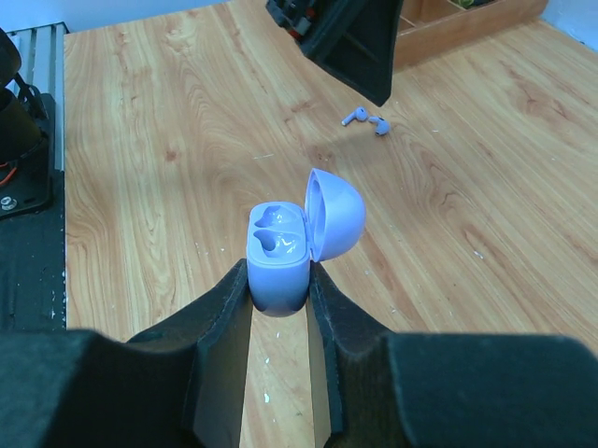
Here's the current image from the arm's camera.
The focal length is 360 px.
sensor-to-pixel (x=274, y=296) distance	113 mm
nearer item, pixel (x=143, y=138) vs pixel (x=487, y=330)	pixel (x=487, y=330)
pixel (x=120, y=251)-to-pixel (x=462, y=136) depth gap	76 mm
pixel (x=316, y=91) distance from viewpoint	469 mm
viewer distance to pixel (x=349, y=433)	60 mm
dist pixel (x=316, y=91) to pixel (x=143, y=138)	222 mm
